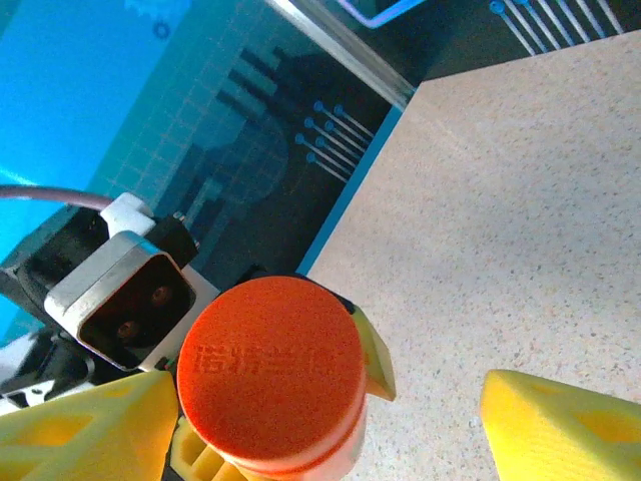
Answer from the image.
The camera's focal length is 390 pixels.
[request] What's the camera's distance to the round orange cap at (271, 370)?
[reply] 97 mm
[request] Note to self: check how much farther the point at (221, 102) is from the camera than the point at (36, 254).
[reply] 501 mm
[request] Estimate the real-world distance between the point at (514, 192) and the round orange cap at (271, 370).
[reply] 412 mm
